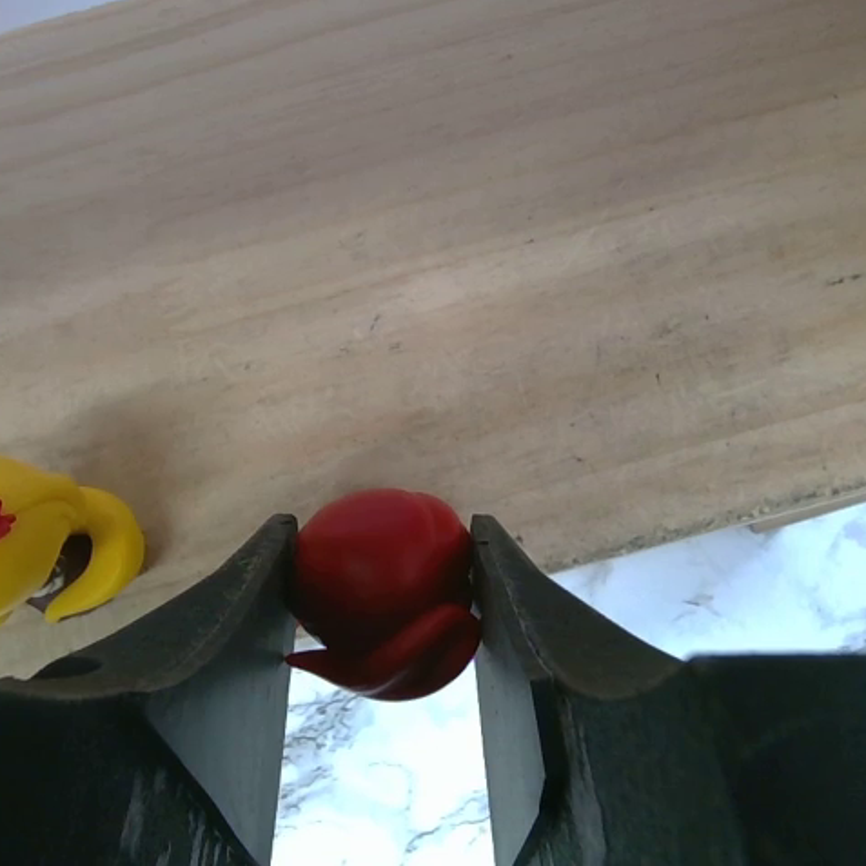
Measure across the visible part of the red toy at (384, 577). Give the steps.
Physical size ≈ 3.6 cm
Endpoints: (382, 697), (387, 489)
Apparent size = √((387 - 382)² + (697 - 489)²) = 208 px
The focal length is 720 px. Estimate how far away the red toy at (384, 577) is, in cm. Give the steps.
Depth = focal length · physical size / apparent size = 720 · 3.6 / 208 = 12.5 cm
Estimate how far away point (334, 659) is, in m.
0.124
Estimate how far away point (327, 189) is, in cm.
19.5
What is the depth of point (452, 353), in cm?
18.1
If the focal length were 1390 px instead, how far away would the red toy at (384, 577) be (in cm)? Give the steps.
Depth = focal length · physical size / apparent size = 1390 · 3.6 / 208 = 24.1 cm
